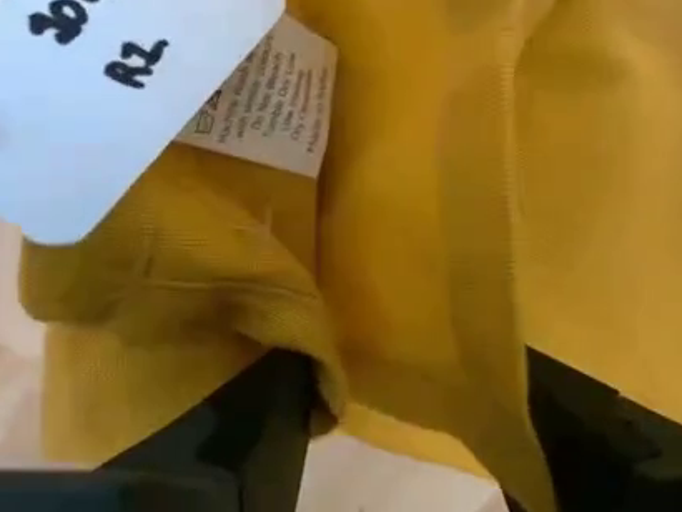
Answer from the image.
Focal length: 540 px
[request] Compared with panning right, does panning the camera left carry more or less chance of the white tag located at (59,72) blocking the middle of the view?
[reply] more
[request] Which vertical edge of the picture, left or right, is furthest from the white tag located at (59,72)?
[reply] right
